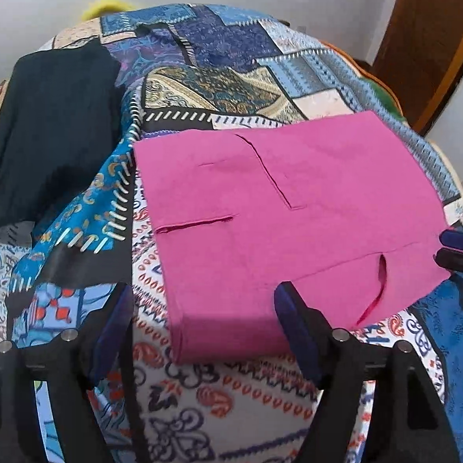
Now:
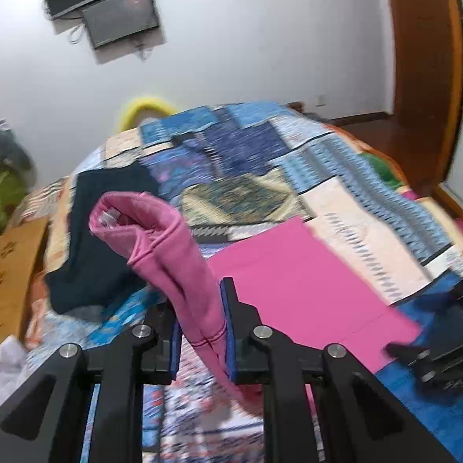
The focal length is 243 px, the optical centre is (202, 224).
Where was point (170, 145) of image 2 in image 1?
[135, 34]
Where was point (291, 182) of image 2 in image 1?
[280, 85]
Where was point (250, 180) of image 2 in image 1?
[233, 73]
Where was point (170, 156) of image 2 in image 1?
[133, 44]
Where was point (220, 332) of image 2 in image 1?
moved
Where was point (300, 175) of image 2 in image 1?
[292, 80]
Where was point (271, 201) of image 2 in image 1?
[259, 97]
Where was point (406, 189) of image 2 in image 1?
[409, 126]
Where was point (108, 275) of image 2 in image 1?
[39, 173]
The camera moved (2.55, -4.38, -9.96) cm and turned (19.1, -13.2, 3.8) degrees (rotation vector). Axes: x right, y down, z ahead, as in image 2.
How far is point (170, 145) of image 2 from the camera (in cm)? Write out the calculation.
Match in image 1: (135, 34)
Lens distortion: too large to triangulate
Depth by eye: about 67.9 cm
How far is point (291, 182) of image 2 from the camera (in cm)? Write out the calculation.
Match in image 1: (280, 85)
Lens distortion: too large to triangulate
Depth by eye: about 48.1 cm
